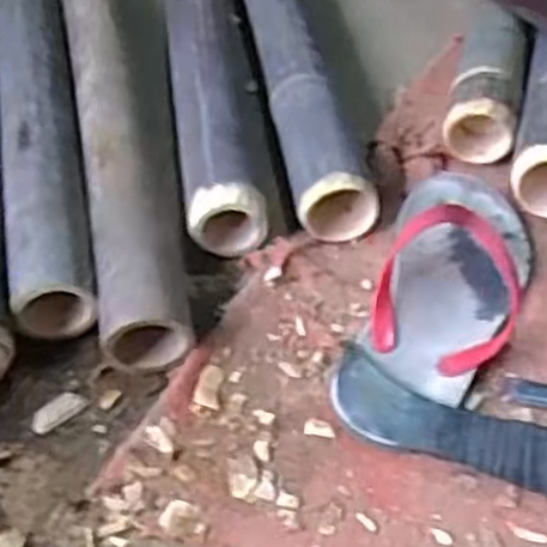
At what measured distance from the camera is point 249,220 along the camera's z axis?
64.4 centimetres

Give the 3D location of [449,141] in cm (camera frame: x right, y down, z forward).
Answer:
(13.8, -10.3, 70.6)

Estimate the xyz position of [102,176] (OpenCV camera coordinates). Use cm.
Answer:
(-12.1, -6.9, 64.9)

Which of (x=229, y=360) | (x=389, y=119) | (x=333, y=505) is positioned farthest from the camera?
(x=389, y=119)

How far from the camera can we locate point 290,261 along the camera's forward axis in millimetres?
637

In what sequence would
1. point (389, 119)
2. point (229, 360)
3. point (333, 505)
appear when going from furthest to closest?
point (389, 119) > point (229, 360) > point (333, 505)

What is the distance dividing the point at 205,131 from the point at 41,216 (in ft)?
0.457

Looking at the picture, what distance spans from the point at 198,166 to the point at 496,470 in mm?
299

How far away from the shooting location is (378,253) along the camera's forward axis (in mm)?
650

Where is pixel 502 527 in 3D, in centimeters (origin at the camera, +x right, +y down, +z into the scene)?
(12.8, 14.2, 51.7)

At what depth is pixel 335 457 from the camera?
1.803ft

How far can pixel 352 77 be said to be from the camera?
741 millimetres

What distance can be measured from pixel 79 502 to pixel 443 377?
0.230 meters

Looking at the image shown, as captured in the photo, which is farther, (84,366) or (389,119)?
(389,119)

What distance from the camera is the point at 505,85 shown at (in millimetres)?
707

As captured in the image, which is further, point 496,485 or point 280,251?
point 280,251

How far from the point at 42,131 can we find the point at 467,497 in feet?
1.314

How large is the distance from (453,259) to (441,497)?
0.174 m

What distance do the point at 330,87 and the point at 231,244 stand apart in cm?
16.3

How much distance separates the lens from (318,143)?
66.4cm

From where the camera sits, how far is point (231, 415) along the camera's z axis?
22.41 inches

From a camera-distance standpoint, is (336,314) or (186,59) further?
(186,59)

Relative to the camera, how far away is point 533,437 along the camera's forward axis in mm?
521
